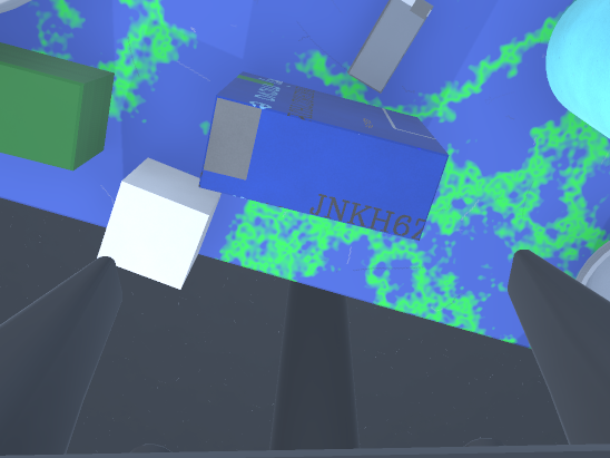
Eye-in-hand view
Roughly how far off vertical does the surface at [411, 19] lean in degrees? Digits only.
90
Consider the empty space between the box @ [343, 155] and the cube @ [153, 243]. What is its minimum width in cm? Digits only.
2.8
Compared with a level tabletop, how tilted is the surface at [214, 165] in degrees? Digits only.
0
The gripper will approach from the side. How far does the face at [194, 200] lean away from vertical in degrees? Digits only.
0
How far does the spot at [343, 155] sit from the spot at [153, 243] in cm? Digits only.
12.4
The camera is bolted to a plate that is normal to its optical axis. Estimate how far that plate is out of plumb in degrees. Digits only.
68
